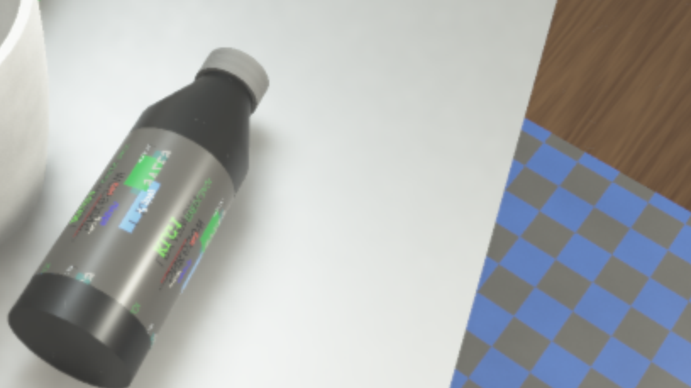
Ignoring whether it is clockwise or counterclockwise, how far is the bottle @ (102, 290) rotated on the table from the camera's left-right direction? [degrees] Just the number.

69

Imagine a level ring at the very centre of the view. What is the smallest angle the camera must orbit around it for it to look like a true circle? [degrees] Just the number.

35

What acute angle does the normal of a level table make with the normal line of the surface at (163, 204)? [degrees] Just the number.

24

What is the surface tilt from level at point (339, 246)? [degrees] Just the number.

0

